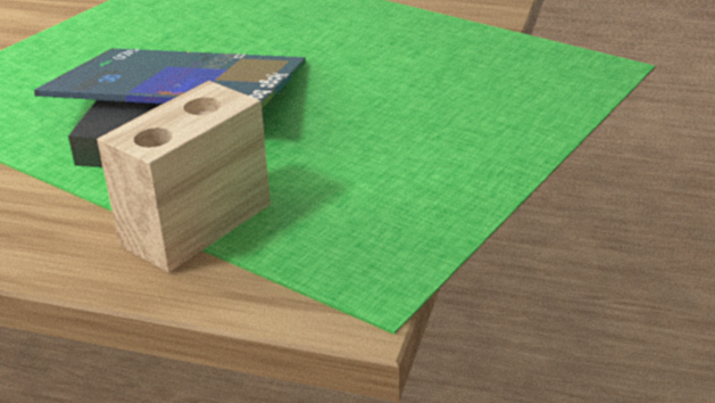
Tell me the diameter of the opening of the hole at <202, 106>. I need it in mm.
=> 21 mm
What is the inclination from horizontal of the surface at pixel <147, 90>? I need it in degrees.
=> 12°
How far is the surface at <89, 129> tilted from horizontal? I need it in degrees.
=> 0°
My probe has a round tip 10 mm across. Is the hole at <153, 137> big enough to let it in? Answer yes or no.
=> yes
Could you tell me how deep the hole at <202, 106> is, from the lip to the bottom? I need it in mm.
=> 9 mm
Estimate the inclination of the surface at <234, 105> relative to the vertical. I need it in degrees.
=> 90°
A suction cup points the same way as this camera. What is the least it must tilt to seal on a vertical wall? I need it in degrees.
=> 34°
